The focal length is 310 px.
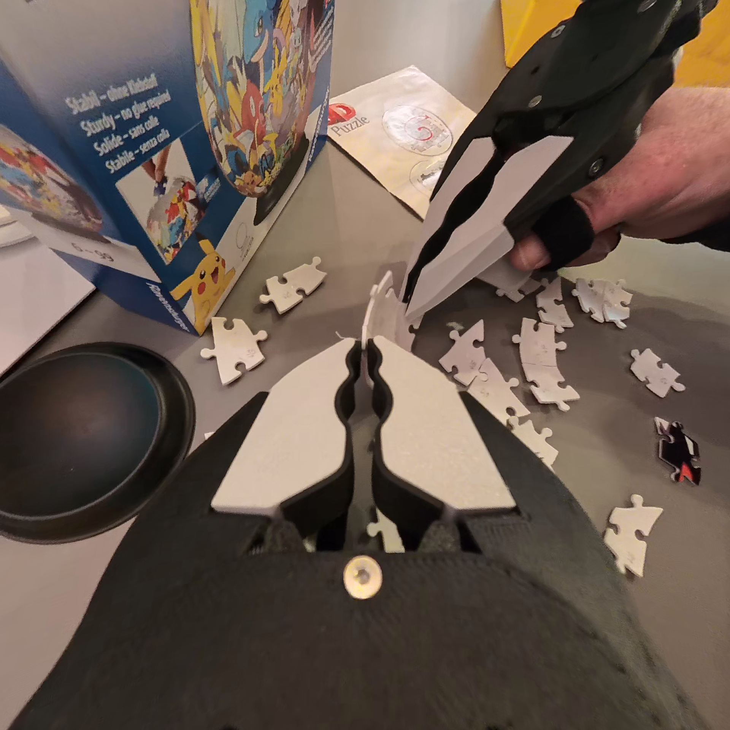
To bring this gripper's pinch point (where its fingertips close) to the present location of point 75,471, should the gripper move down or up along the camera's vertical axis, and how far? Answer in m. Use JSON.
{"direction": "down", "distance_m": 0.055}

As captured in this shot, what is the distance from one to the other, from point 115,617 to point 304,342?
0.142 m

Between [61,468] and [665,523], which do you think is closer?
[61,468]

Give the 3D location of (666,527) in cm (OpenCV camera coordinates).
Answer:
(17.3, 9.3, 17.6)

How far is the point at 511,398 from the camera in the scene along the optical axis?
0.185m

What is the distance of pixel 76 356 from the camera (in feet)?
0.472

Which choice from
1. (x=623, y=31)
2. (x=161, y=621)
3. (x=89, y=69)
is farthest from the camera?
(x=623, y=31)

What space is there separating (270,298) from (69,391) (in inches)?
4.03

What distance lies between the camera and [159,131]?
97 mm

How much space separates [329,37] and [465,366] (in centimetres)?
21.5

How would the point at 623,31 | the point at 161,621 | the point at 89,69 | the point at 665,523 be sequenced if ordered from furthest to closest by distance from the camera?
1. the point at 665,523
2. the point at 623,31
3. the point at 89,69
4. the point at 161,621

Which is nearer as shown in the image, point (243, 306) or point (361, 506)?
point (361, 506)

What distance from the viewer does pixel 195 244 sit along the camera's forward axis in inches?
5.31

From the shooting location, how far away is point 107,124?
3.19 inches

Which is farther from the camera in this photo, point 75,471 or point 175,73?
point 75,471

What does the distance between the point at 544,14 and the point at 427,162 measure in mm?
207

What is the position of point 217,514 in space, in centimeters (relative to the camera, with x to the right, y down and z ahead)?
(-3.0, 3.0, 6.2)

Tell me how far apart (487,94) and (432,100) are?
0.069 meters

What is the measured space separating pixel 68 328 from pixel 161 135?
122 mm

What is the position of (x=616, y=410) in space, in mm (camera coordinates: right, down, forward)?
(163, 30, 198)

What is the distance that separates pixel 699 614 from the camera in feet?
0.529

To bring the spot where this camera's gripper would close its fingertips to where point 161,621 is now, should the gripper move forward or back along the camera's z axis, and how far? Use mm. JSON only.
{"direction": "back", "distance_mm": 98}

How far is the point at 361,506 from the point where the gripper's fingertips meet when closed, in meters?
0.082

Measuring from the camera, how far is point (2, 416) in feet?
0.426

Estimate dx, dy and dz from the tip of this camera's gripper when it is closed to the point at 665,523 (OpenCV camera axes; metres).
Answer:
(0.173, 0.101, 0.034)

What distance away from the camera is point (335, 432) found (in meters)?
0.080

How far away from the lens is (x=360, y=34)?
1.021 feet
